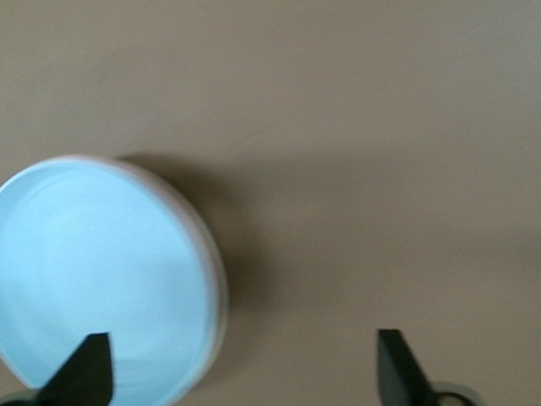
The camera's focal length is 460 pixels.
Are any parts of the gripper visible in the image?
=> Yes, two dark fingers.
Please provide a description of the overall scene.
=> A round, light blue object resembling a plate or lid lies at the left of the image on a plain, greyish-beige surface, with a soft shadow to its right. Two dark gripper fingers appear along the bottom edge, and the left one overlaps the blue object in view. The image is somewhat blurry, and the rest of the surface appears empty.
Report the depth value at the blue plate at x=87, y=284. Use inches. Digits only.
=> 13.8
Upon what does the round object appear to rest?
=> A plain greyish-beige surface.
